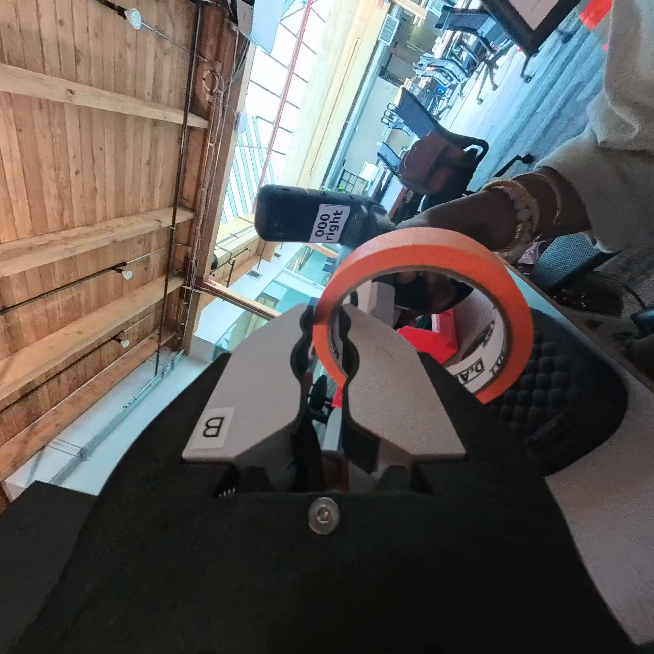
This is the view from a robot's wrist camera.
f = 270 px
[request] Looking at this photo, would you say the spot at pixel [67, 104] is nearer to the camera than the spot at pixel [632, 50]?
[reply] No
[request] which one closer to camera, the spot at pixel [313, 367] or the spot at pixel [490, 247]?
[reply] The spot at pixel [490, 247]
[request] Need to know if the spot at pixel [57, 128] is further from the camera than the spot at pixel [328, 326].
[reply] Yes
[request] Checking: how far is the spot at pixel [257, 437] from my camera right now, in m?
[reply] 0.067 meters
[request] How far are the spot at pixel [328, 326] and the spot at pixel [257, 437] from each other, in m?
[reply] 0.073 meters
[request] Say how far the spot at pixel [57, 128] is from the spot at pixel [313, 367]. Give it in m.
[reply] 3.001 meters
